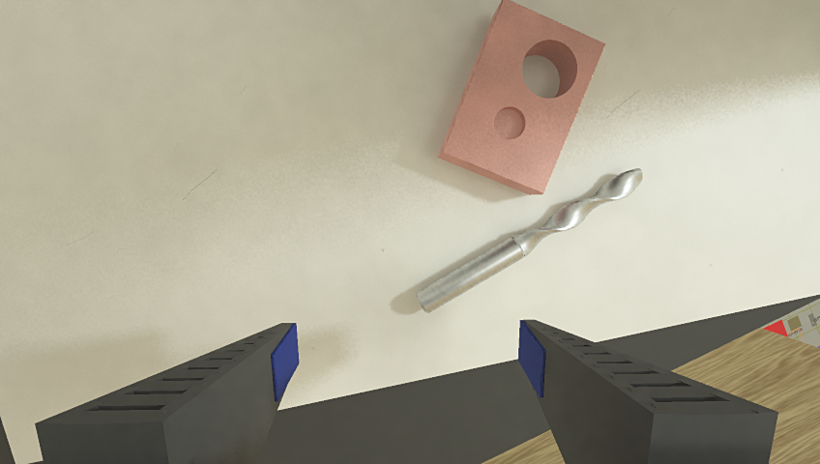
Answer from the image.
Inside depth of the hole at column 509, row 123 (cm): 0.4 centimetres
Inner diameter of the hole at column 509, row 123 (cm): 1.3 centimetres
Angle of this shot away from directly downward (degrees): 6 degrees
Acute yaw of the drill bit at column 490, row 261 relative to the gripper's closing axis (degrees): 30 degrees
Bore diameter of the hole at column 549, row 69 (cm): 2.4 centimetres
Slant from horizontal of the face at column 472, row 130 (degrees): 0 degrees
